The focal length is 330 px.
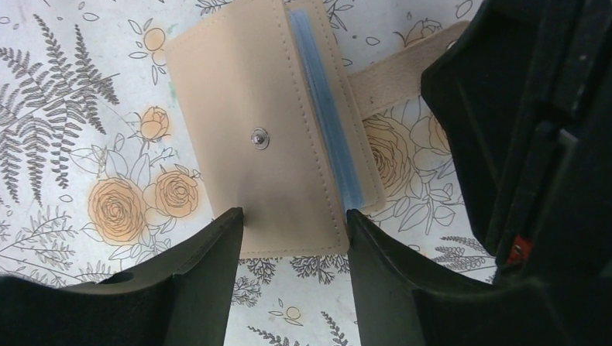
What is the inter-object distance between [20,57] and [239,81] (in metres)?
0.155

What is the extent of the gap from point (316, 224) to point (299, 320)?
70mm

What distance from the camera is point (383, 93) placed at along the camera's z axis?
15.3 centimetres

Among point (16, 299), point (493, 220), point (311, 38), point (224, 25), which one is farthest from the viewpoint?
point (311, 38)

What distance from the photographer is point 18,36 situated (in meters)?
0.188

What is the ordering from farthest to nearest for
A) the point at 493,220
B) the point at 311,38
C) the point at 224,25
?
the point at 311,38, the point at 224,25, the point at 493,220

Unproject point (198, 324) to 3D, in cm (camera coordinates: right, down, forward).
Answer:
(-2.8, 4.0, 8.6)

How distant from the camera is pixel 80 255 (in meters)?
0.199

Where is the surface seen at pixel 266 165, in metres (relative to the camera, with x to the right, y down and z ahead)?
(-0.016, -0.003, 0.137)

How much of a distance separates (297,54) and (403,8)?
0.060 metres

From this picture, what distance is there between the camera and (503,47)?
0.257 ft

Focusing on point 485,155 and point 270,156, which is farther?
point 270,156

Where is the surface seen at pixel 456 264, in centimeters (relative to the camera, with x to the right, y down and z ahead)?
(7.0, 4.3, 15.6)

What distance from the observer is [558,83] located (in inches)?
2.01

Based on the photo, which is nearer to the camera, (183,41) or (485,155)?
(485,155)

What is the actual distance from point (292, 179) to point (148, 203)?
99 millimetres

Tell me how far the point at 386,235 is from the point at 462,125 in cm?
4.4

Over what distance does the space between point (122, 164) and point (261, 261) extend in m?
0.096

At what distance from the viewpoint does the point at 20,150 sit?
0.198 meters

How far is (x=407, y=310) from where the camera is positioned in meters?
0.069

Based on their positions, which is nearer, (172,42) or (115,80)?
(172,42)

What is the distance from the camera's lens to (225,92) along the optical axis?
0.451 feet

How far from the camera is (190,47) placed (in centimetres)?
14.1
